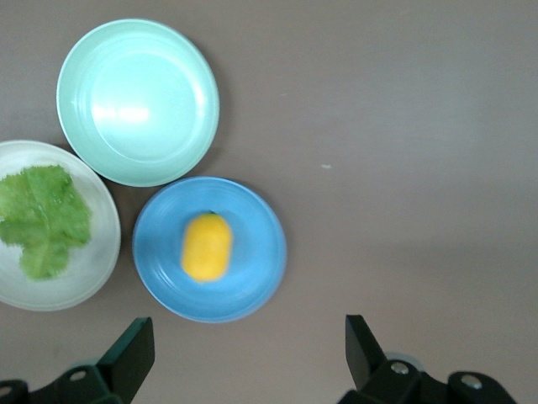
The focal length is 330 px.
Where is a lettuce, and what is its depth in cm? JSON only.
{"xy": [45, 216], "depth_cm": 39.3}
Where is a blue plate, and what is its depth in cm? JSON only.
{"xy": [227, 299], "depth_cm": 44.7}
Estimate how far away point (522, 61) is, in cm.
40.4
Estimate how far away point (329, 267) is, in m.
0.45
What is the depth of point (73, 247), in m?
0.43
